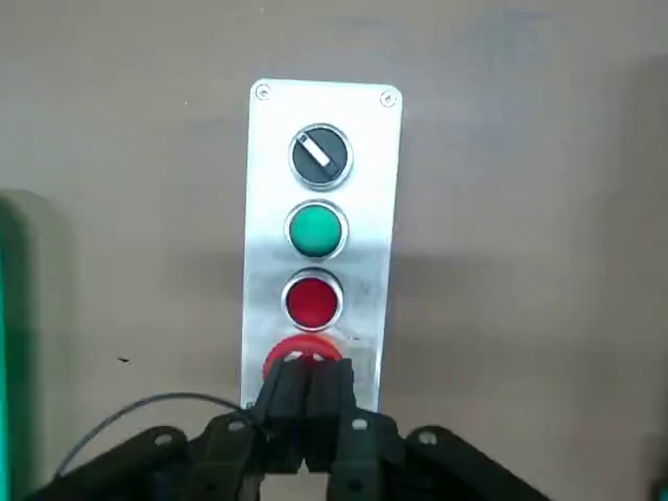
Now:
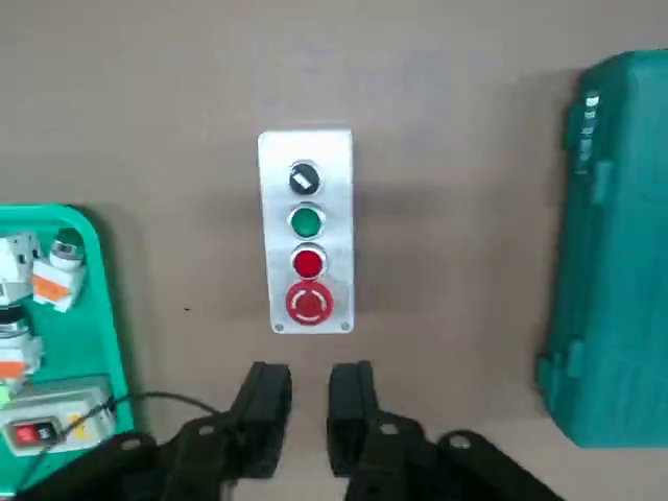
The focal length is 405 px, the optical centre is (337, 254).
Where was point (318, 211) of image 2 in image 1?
[338, 213]
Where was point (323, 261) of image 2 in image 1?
[337, 301]
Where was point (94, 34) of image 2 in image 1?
out of view
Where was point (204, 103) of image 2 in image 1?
[184, 59]
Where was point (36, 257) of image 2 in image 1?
out of view
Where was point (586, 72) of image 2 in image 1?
out of view
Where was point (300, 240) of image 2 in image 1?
[302, 262]
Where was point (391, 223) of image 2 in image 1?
[442, 258]
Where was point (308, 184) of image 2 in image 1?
[326, 160]
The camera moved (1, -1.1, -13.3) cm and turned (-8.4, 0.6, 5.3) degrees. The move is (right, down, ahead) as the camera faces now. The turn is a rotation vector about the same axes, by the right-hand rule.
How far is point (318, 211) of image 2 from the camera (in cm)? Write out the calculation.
Match in image 1: (338, 213)
Lens distortion: small
Without the rotation = (338, 213) rotated by (8.4, -0.6, -5.3) degrees = (327, 152)
Disparity in y = 152 - 211 = -59 px
Pixels from centre = 152 - 254 = -102 px
Depth = (focal length × move down - pixels from centre × move ahead) / disparity = (405 × (-1.1) - (-102) × (-13.3)) / (-59) = (-445.5 - 1356.6) / (-59) = -1802.1 / (-59) = 30.5 cm
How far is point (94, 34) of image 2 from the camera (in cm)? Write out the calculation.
Match in image 1: out of view, so can't triangulate
Depth by eye ≈ 34.8 cm
